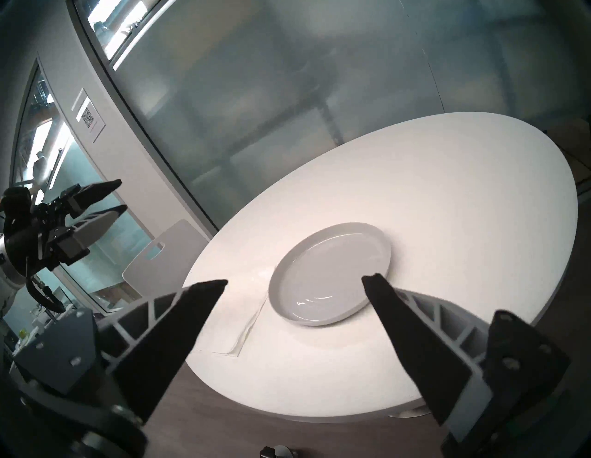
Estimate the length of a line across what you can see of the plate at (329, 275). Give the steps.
Real span ~ 18.0 cm
Opposite edges: (273, 308), (389, 242)
Span in the image = sqrt((389 - 273)**2 + (308 - 242)**2) = 133 px
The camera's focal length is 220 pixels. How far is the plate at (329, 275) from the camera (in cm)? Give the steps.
Distance = focal length * real span / span in the image = 220 * 18.0 / 133 = 29.8 cm
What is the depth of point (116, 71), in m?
0.993
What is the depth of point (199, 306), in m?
0.088
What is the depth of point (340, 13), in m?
0.705
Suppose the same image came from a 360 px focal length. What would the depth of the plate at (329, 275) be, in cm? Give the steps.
Distance = focal length * real span / span in the image = 360 * 18.0 / 133 = 48.7 cm
